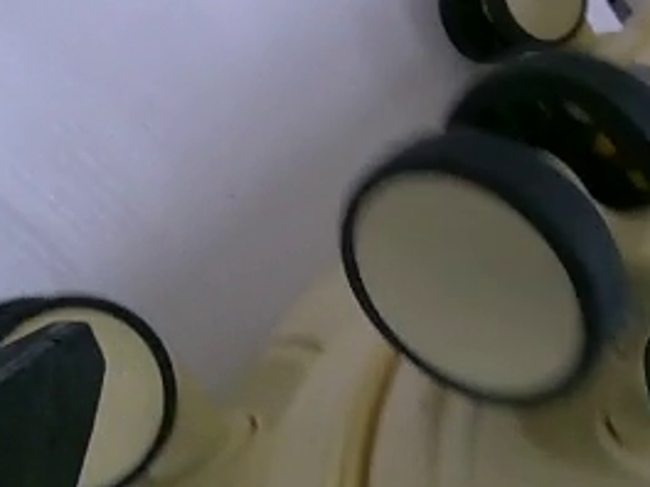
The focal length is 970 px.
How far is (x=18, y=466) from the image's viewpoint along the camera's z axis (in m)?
0.124

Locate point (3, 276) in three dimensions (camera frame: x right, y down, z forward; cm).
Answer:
(-9.5, 1.0, 29.5)

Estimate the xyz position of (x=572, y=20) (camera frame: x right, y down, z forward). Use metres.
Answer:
(0.118, -0.106, 0.451)

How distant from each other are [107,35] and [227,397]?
13.1cm

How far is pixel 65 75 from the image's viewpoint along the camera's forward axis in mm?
321

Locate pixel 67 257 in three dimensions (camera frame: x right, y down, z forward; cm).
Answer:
(-8.0, 0.4, 31.0)

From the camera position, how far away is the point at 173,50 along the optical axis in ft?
1.155

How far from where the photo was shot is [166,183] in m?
0.340

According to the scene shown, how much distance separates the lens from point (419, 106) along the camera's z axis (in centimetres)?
44.1

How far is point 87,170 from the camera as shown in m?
0.320

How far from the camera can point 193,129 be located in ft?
1.155

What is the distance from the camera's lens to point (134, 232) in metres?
0.328

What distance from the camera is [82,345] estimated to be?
0.146 metres
